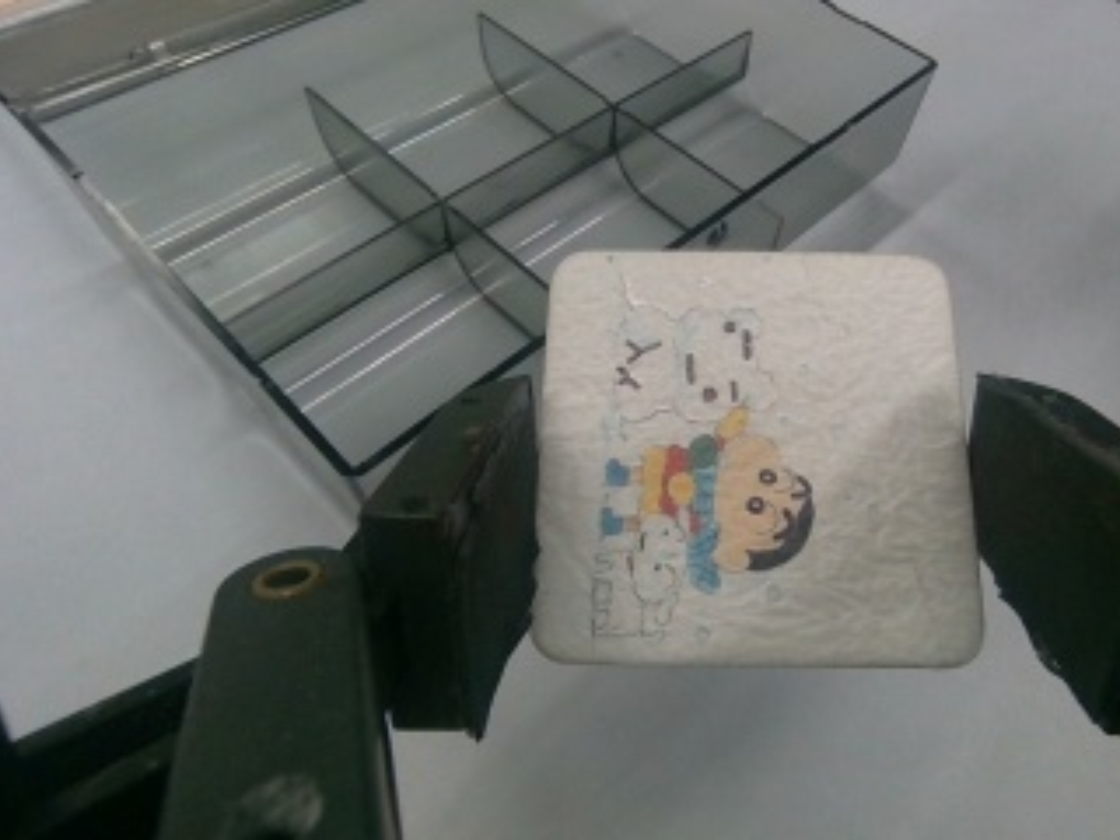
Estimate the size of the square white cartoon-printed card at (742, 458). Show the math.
True span ≈ 5.0 cm
Endpoints: (540, 458), (964, 458)
Span in pixels = 964 − 540 = 424 px
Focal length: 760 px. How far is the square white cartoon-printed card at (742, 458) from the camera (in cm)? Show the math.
Distance = focal length × true span / span in pixels = 760 × 5.0 / 424 = 9.0 cm
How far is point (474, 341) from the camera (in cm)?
19.2
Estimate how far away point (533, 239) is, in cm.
21.1
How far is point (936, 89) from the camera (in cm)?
27.6
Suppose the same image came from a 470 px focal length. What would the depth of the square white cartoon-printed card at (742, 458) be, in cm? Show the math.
Distance = focal length × true span / span in pixels = 470 × 5.0 / 424 = 5.5 cm
